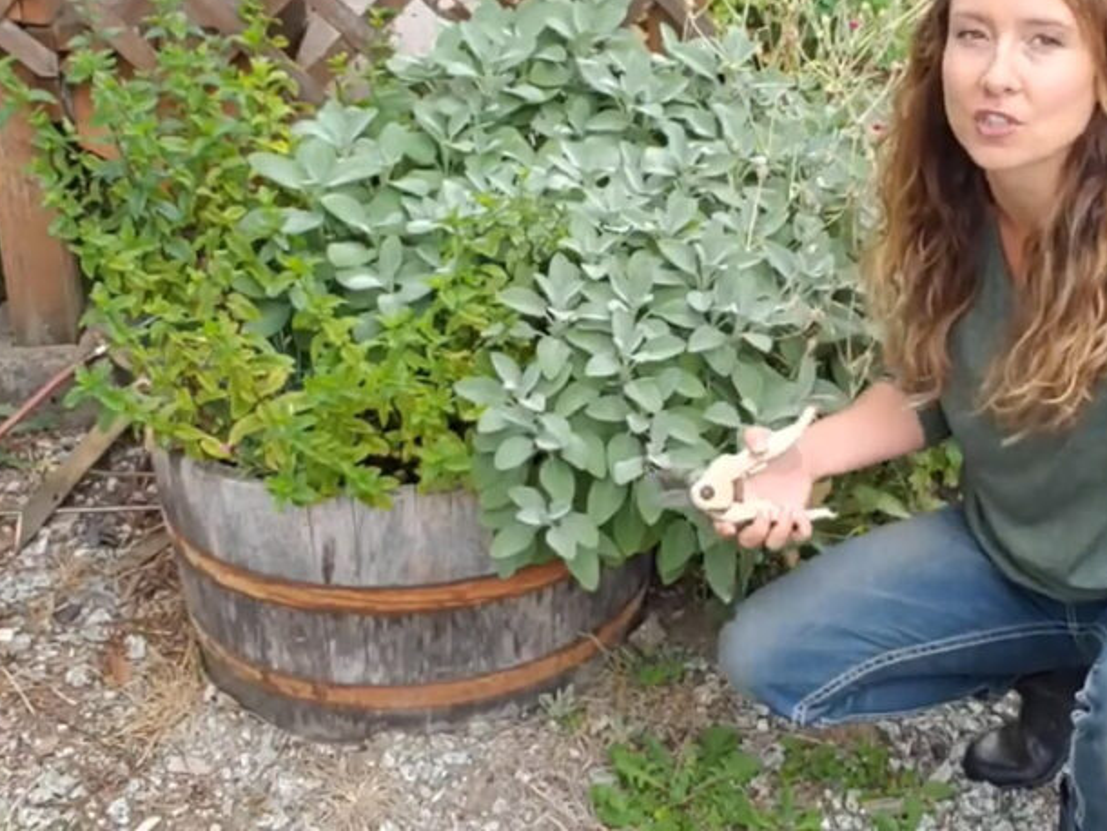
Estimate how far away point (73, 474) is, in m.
2.957
